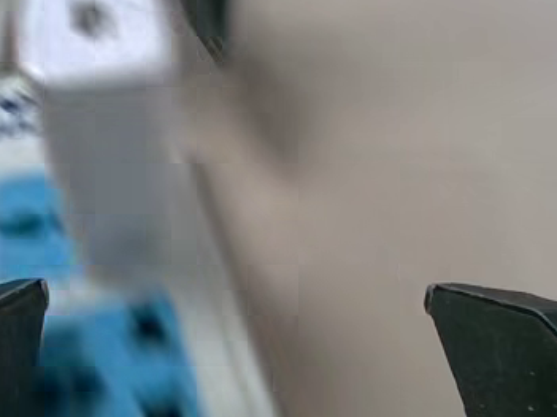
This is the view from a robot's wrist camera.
So how far is the spot at (99, 302) from the spot at (211, 19) (cm)? Tell me briefly.
My estimate is 8.1 centimetres.

Say whether the spot at (211, 19) is located less than 10 centimetres from the camera that shot this.
Nope.

What's the 3D distance the spot at (460, 321) to the spot at (184, 368) (cm)? Tell me briefly.
It comes to 4.7 centimetres.

The spot at (99, 302): more than 20 centimetres from the lens or not?
Nope.

Checking: how far is the spot at (460, 321) from my camera right now (cm)? Tell me briefly.
Estimated at 9.7 centimetres.

Next, the distance between the spot at (80, 241) and the spot at (262, 287). [cm] Tell me briefly.
They're about 4.4 centimetres apart.

Is the spot at (184, 368) less than 20 centimetres from the camera?
Yep.

